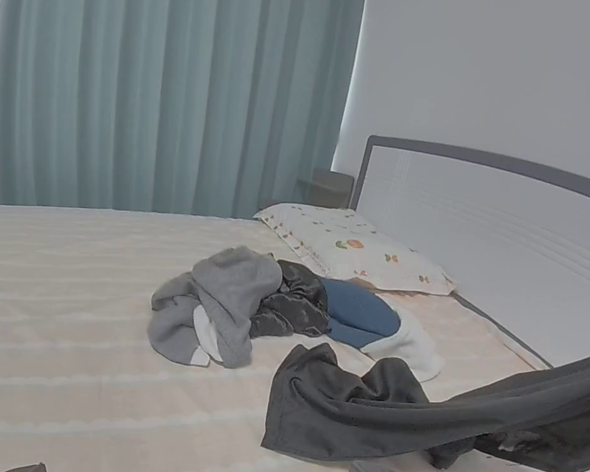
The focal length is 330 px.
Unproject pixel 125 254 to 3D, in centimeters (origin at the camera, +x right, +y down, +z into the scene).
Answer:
(-41.1, 3.3, 73.7)

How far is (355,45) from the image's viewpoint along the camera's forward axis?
1.687 m

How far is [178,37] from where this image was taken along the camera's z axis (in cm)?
134.6

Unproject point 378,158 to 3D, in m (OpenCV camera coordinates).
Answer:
(0.357, -0.330, 1.453)

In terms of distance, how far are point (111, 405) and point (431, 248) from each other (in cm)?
107.2

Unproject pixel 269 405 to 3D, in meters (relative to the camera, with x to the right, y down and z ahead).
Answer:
(-0.024, 0.207, 0.371)

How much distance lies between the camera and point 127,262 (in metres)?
0.691

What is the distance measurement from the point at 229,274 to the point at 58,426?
1.091ft

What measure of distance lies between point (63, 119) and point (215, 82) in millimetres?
712

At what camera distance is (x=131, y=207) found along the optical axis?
4.798ft

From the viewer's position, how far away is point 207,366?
42.1cm

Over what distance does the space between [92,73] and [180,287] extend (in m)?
1.273

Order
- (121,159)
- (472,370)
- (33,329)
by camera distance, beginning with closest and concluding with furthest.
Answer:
1. (33,329)
2. (472,370)
3. (121,159)

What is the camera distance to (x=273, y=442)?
32.1cm

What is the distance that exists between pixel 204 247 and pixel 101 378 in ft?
2.011

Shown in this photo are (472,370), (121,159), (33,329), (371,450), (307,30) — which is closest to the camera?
(371,450)

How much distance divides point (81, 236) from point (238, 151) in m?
0.962

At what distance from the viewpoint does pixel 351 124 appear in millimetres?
1717

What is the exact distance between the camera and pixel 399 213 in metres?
1.293

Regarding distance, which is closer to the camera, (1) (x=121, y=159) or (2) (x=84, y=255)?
(2) (x=84, y=255)

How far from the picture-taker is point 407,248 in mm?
1040

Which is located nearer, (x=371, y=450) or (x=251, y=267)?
(x=371, y=450)

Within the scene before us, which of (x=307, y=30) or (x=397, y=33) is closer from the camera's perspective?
(x=397, y=33)
